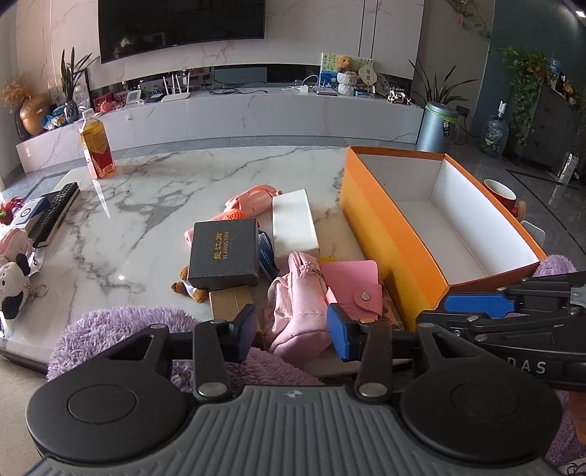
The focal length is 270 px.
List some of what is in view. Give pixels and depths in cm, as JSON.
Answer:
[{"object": "long white box", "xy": [294, 223], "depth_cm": 38.6}, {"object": "pink zip pouch", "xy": [299, 308], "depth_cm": 23.3}, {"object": "marble counter", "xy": [153, 204], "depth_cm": 47.3}, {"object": "tan flat box", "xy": [231, 302], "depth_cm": 26.3}, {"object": "pink plastic toy", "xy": [252, 198], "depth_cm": 44.5}, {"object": "orange box", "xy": [388, 234], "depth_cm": 32.5}]

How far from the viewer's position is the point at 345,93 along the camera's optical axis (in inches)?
66.52

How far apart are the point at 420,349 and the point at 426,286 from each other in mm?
191

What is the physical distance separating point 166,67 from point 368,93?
1.473m

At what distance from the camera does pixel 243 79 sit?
1728 millimetres

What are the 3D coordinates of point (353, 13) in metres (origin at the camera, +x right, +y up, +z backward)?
(0.423, 1.635, -1.373)

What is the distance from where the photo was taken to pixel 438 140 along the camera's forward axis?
1.606 meters

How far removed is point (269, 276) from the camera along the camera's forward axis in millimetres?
337

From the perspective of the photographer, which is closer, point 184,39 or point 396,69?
point 184,39

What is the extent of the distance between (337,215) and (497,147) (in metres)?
2.485

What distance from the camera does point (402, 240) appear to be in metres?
0.291

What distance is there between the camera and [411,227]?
272 mm

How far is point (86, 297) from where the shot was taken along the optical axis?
1.013ft

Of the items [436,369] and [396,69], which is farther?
[396,69]

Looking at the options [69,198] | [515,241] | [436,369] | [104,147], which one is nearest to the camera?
[436,369]

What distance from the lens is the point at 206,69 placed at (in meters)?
1.582

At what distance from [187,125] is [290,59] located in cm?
85.5

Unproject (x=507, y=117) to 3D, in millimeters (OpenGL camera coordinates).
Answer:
(2041, 1225, -1807)
